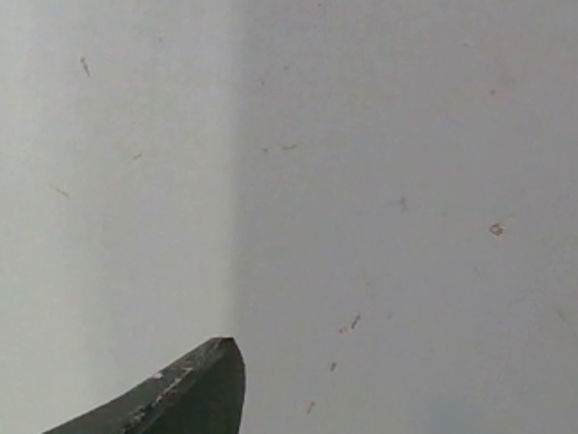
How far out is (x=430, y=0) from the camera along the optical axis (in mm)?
262

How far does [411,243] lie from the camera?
10.03 inches

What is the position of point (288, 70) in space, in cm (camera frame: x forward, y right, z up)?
(26.2, 0.1, 4.8)

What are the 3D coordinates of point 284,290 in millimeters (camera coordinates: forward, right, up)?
(256, 0, -24)

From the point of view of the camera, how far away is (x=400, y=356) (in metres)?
0.25

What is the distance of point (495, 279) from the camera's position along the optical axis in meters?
0.25

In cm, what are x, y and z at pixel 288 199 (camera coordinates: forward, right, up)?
(25.9, 0.1, 0.6)

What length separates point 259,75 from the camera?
263 mm

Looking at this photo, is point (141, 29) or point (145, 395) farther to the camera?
point (141, 29)

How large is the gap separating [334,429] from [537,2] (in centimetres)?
16.1

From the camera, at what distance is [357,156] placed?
258 mm

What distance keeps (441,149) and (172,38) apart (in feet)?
0.31

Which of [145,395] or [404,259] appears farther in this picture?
[404,259]

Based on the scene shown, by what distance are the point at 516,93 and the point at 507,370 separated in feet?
0.31

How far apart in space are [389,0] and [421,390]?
0.13 metres

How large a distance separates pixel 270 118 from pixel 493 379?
0.11 meters

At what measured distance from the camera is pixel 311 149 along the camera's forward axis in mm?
260

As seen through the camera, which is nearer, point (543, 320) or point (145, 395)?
point (145, 395)

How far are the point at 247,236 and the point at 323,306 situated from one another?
34 millimetres

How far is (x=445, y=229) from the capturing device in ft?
0.83

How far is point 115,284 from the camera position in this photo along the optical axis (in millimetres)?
260
